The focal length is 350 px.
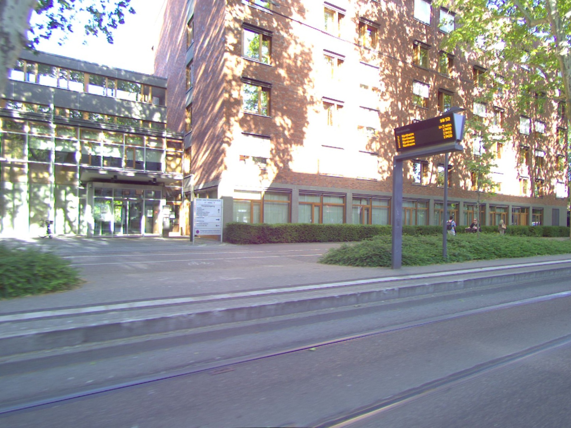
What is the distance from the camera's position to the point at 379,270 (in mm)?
8164

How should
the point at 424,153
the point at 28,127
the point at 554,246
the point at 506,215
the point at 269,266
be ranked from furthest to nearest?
the point at 506,215, the point at 28,127, the point at 554,246, the point at 269,266, the point at 424,153

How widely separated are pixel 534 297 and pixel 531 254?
6.93 metres

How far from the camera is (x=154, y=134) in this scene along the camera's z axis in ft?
82.3

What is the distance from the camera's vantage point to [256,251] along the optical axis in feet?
46.9

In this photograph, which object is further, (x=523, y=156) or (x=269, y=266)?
(x=523, y=156)

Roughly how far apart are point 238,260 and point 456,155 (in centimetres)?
2634

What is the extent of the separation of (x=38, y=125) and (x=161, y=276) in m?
20.3

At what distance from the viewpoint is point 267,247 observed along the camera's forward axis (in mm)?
16264

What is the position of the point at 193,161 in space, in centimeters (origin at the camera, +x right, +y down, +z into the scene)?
(-620, -343, 2355)

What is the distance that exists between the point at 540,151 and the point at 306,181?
32072mm

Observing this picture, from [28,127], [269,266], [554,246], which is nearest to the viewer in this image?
[269,266]

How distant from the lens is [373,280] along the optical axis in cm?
682

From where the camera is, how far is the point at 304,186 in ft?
73.6

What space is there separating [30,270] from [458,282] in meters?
8.02

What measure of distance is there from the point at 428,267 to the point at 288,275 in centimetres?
389

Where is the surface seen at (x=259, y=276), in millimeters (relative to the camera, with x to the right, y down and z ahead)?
(-565, 1259, 7381)

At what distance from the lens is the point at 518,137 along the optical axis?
37123 mm

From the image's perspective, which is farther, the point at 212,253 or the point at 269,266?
the point at 212,253

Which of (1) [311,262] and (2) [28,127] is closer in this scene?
(1) [311,262]

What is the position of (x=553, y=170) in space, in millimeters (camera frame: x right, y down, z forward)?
(30828, -4827, 41404)

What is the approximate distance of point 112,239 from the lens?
59.8ft

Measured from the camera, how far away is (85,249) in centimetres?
1352
